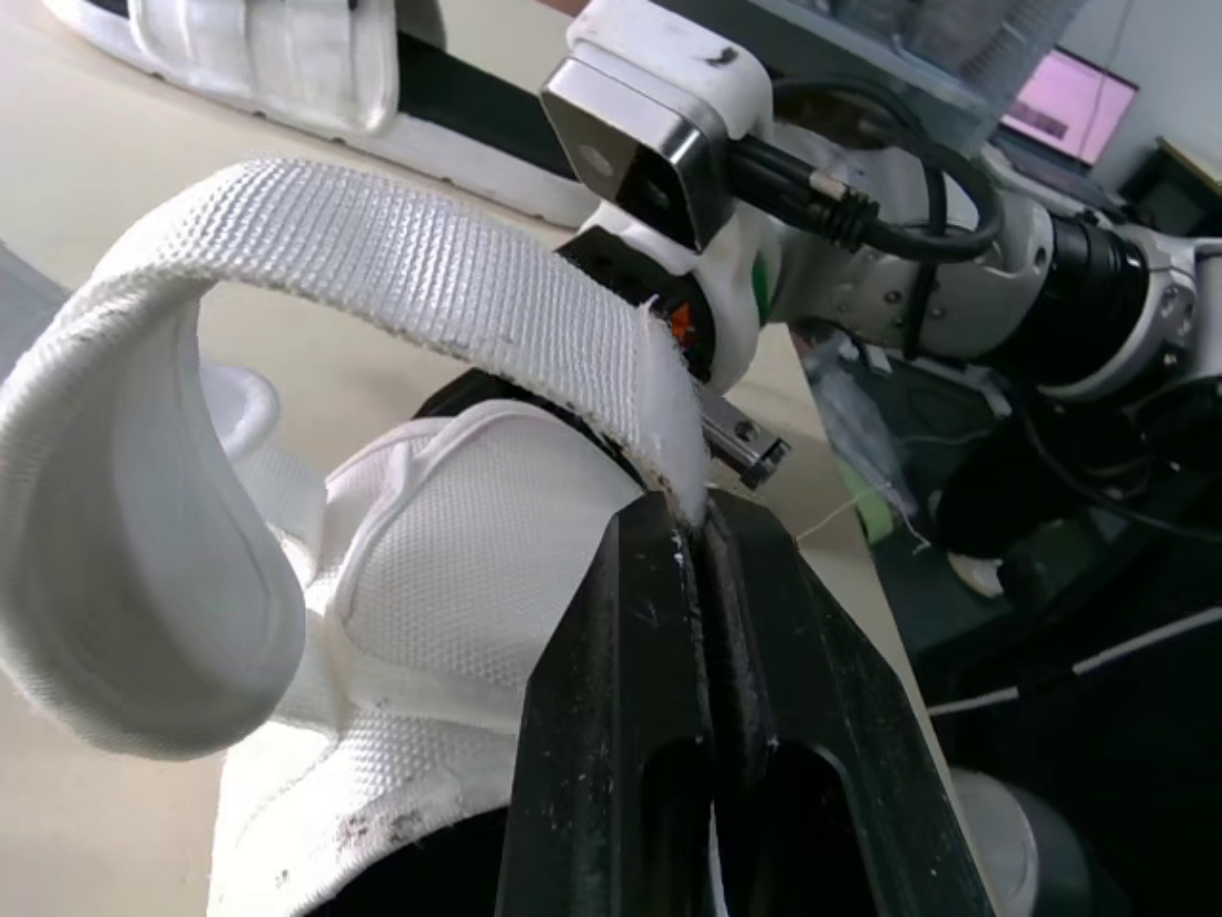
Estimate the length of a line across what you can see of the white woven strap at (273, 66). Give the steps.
Real size ≈ 10.0 cm
Opposite edges: (157, 66), (396, 66)
Size in the image = 396 − 157 = 239 px
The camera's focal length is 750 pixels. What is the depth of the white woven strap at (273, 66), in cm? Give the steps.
Distance from the camera = focal length × real size ÷ size in the image = 750 × 10.0 ÷ 239 = 31.4 cm
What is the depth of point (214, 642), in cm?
8.9
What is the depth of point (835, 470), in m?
0.336
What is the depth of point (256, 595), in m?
0.100
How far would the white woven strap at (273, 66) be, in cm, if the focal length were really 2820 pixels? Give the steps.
Distance from the camera = focal length × real size ÷ size in the image = 2820 × 10.0 ÷ 239 = 118.0 cm
